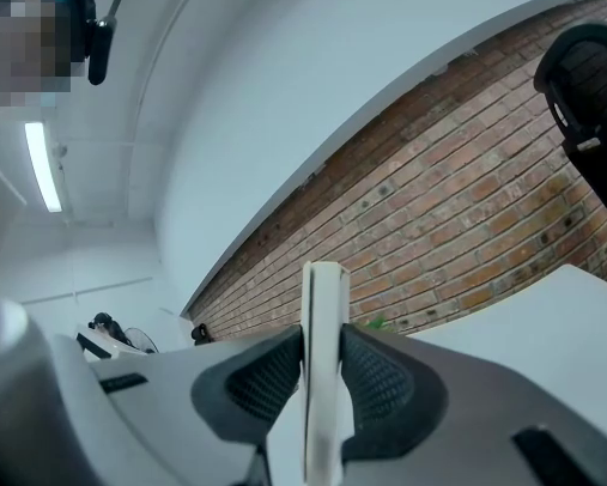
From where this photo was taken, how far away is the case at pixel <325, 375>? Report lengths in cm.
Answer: 10.0 cm.
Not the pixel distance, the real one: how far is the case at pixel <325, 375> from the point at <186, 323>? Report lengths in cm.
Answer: 327.2 cm.
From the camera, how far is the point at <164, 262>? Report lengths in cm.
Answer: 251.0 cm.
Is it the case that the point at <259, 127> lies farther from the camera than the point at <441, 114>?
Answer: Yes.
